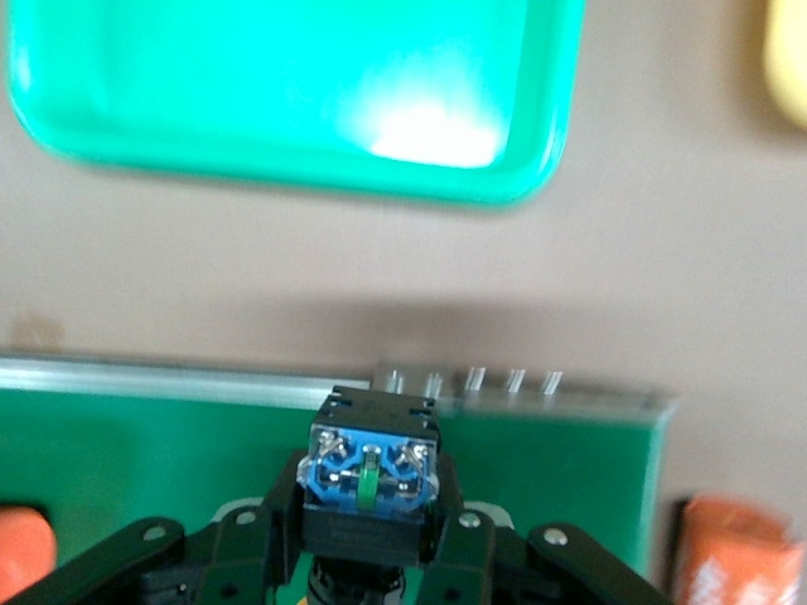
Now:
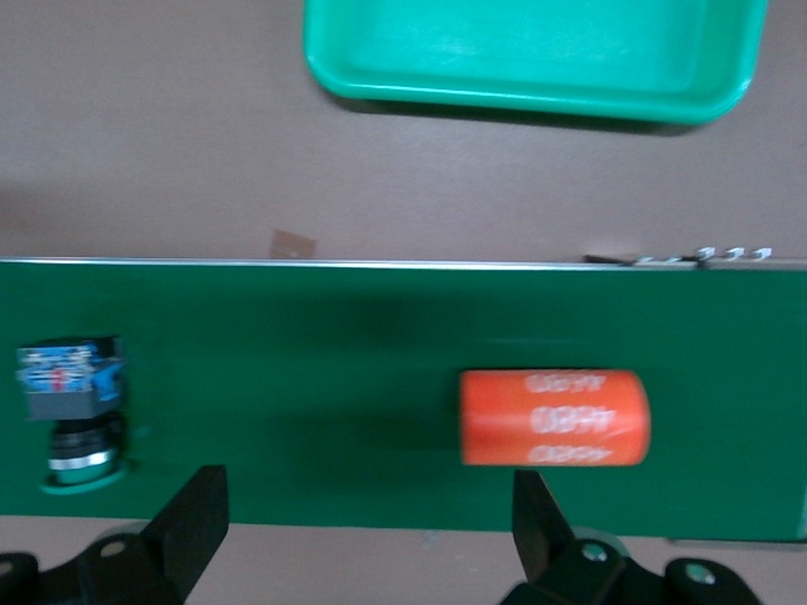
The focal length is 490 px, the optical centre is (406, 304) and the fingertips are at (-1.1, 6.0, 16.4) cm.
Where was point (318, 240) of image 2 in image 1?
[65, 321]
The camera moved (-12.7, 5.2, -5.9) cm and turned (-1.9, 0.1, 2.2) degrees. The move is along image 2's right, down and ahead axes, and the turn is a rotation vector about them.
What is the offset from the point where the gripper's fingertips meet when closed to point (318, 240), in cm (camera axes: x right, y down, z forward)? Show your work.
In image 1: (65, 321)
Lens distortion: small
With the camera's turn undone = (65, 321) rotated by (1.9, -0.1, -2.2) degrees = (65, 318)
Parallax in x = 65 - 318 = -253 px
Pixels from centre = 65 - 406 = -341 px
Depth = (focal length * move right - pixels from centre * move ahead) / parallax = (490 * (-12.7) - (-341) * (-5.9)) / (-253) = (-6223 - 2011.9) / (-253) = -8234.9 / (-253) = 32.5 cm
Right of the camera = (x - centre x) * depth / focal length = (318 - 406) * 32.5 / 490 = -5.8 cm
Down from the camera = (y - centre y) * depth / focal length = (240 - 304) * 32.5 / 490 = -4.2 cm
From the fingertips = (right, down, depth) - fingertips = (-5.8, -4.2, 32.5) - (-1.1, 6.0, 16.4) = (-4.7, -10.2, 16.1) cm
Is that point where the fingertips would close? no
